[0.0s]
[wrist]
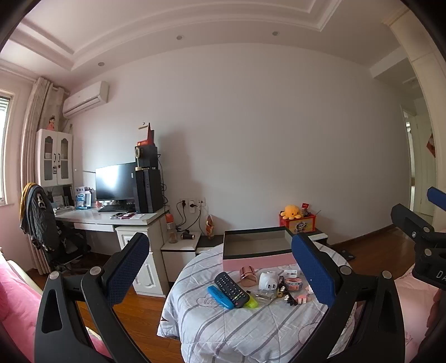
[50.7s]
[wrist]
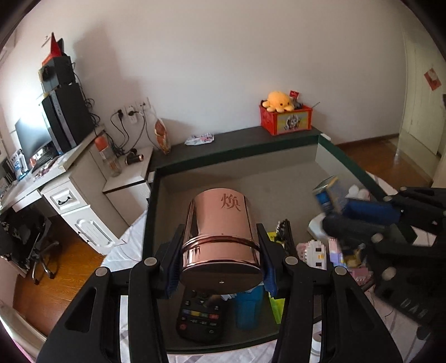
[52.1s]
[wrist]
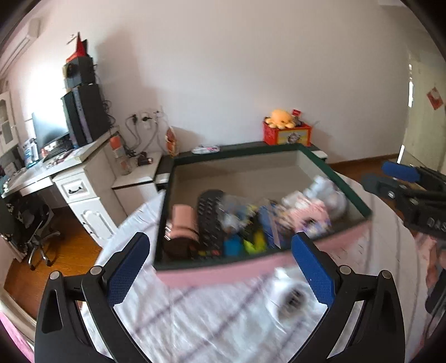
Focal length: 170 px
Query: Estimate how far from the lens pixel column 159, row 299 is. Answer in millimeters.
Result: 161 mm
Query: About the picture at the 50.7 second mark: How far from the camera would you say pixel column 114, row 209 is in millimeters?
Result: 927 mm
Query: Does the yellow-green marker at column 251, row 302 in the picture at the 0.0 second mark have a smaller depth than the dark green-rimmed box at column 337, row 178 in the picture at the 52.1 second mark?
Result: no
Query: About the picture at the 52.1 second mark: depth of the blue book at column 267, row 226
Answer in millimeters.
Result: 201 mm
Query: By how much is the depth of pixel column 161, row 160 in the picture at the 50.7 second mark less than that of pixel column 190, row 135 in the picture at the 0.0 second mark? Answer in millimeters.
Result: 613 mm
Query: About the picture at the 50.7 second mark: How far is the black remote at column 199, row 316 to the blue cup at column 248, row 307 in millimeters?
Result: 44 mm
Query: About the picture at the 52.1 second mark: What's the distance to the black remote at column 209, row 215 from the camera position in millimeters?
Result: 247 mm
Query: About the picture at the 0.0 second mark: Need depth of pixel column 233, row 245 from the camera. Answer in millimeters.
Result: 685 mm
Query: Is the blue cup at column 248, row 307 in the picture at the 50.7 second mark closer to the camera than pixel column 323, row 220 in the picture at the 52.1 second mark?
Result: yes
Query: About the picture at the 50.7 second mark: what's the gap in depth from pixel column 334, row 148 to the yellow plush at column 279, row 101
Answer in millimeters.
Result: 702 mm
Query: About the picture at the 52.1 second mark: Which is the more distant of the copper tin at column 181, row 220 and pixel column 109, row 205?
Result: pixel column 109, row 205
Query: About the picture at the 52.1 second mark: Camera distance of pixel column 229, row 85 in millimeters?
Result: 1054 mm
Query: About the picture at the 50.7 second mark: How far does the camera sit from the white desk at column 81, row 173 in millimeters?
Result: 664 mm
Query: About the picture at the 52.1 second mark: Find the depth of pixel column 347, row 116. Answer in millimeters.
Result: 1261 mm
